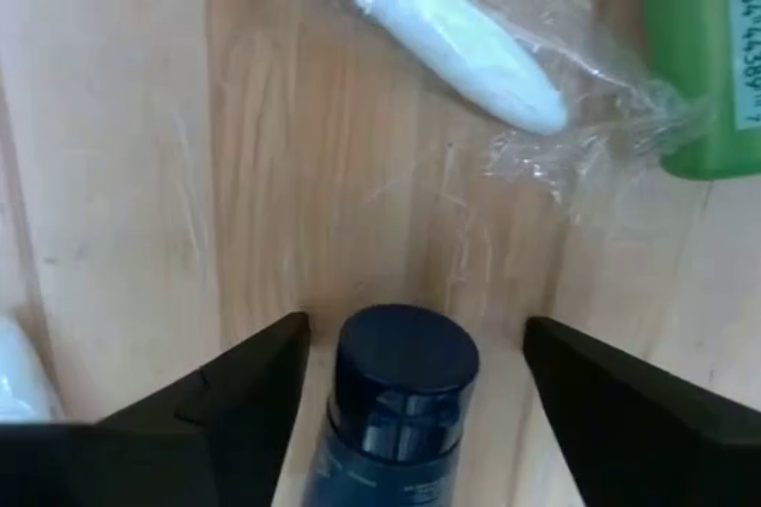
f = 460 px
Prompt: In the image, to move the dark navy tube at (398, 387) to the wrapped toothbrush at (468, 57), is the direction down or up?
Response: up

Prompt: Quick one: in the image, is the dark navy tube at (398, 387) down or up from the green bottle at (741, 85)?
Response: down

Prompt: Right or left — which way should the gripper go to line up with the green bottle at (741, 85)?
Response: right

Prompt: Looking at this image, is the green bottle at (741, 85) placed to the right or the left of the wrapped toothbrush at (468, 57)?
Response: right

